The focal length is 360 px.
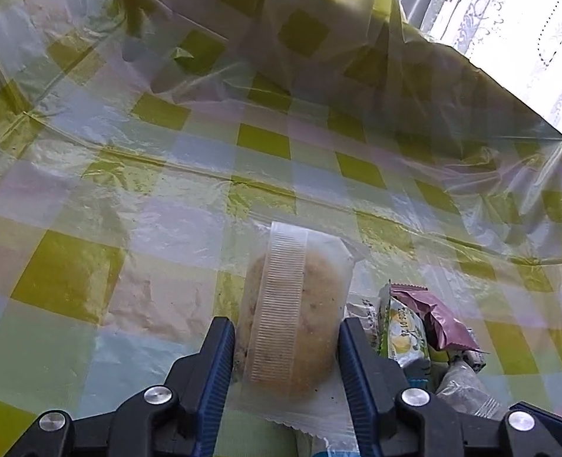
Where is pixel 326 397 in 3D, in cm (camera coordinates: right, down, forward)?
(1.5, 5.5, 10.9)

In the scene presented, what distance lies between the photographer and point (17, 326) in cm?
14.3

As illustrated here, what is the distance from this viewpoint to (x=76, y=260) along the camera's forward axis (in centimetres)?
18.7

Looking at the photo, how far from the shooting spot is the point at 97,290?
0.179 meters

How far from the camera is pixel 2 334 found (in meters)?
0.136

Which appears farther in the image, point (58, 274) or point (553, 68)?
point (553, 68)

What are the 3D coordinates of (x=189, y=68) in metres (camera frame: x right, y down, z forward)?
(-0.107, -0.188, 0.390)

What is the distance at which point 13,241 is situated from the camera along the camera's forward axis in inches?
6.92

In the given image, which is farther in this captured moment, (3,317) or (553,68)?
(553,68)

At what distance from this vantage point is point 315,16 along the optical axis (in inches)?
16.57

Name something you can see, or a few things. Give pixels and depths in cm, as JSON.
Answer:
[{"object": "cake pack", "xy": [291, 328], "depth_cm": 11.5}]

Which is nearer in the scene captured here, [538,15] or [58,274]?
[58,274]

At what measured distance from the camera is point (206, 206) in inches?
10.36

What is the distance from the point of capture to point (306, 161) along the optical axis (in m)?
0.369

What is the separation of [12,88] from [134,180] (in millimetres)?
140

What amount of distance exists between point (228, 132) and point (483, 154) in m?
0.401

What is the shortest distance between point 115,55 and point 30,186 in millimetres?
205

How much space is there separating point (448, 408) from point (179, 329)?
0.146 m
